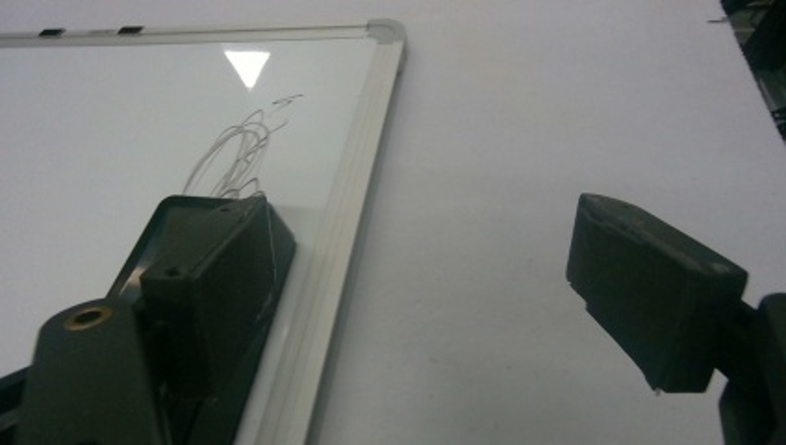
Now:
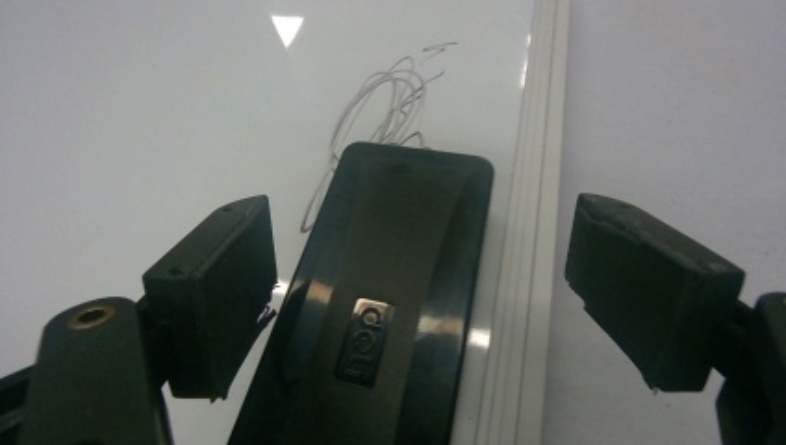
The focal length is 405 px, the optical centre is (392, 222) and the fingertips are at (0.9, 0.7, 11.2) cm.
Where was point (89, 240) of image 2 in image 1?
out of view
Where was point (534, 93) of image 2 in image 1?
[356, 137]
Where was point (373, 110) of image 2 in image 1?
[222, 160]
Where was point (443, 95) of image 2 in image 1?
[283, 143]
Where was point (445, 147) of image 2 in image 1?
[276, 189]
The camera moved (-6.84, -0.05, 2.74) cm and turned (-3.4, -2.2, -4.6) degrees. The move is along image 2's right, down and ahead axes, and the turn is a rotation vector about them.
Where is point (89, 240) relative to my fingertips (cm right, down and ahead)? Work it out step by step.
In image 1: out of view, so can't triangulate
Depth by eye ≈ 16.3 cm
Right of the camera = (x - centre x) × depth / focal length = (89 - 392) × 16.3 / 405 = -12.2 cm
Down from the camera = (y - centre y) × depth / focal length = (240 - 222) × 16.3 / 405 = 0.7 cm
From the fingertips = (right, down, depth) - fingertips = (-12.2, 0.7, 16.3) - (0.9, 0.7, 11.2) = (-13.1, 0.0, 5.1) cm
Is that point where the fingertips would close? no
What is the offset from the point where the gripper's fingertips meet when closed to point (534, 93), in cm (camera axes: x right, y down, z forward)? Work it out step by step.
In image 1: (356, 137)
Lens distortion: small
With the camera's turn undone = (356, 137) rotated by (3.4, 2.2, 4.6) degrees = (379, 110)
Disparity in x = 379 - 534 = -155 px
Pixels from centre = 379 - 392 = -13 px
Depth = (focal length × move right - pixels from centre × move ahead) / disparity = (405 × (-6.84) - (-13) × 2.74) / (-155) = (-2770.2 - (-35.62)) / (-155) = -2734.58 / (-155) = 17.6 cm
Right of the camera = (x - centre x) × depth / focal length = (534 - 392) × 17.6 / 405 = 6.2 cm
Down from the camera = (y - centre y) × depth / focal length = (93 - 222) × 17.6 / 405 = -5.6 cm
From the fingertips = (right, down, depth) - fingertips = (6.2, -5.6, 17.6) - (0.9, 0.7, 11.2) = (5.3, -6.3, 6.4) cm
Is that point where the fingertips would close? no
